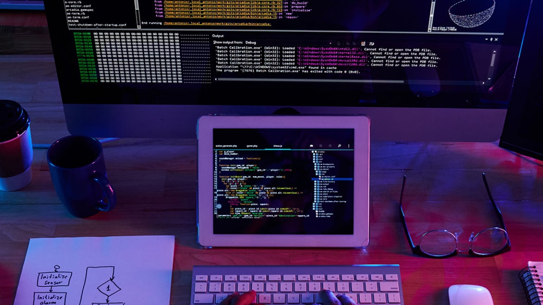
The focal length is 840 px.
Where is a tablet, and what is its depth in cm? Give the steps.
Position in the image: (283, 181)
Edges: (199, 181), (368, 181)
Span in the image = 368 - 199 = 169 px
Real span: about 23.2 cm
Depth = focal length * real span / span in the image = 840 * 23.2 / 169 = 115.3 cm
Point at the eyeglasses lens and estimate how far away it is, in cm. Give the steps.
Position in the image: (438, 242)
Edges: (418, 244), (456, 242)
Span in the image = sqrt((456 - 418)^2 + (244 - 242)^2) = 38 px
Real span: about 5.2 cm
Depth = focal length * real span / span in the image = 840 * 5.2 / 38 = 114.9 cm
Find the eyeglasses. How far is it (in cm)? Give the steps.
Position in the image: (450, 239)
Edges: (406, 234), (508, 239)
Span in the image = sqrt((508 - 406)^2 + (239 - 234)^2) = 102 px
Real span: about 14.3 cm
Depth = focal length * real span / span in the image = 840 * 14.3 / 102 = 117.8 cm
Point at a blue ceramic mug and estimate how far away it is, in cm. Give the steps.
Position in the image: (81, 175)
Edges: (66, 136), (95, 213)
Span in the image = sqrt((95 - 66)^2 + (213 - 136)^2) = 82 px
Real span: about 11.5 cm
Depth = focal length * real span / span in the image = 840 * 11.5 / 82 = 117.8 cm
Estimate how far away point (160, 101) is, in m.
1.181
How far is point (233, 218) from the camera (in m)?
1.156
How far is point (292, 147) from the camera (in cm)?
114.8
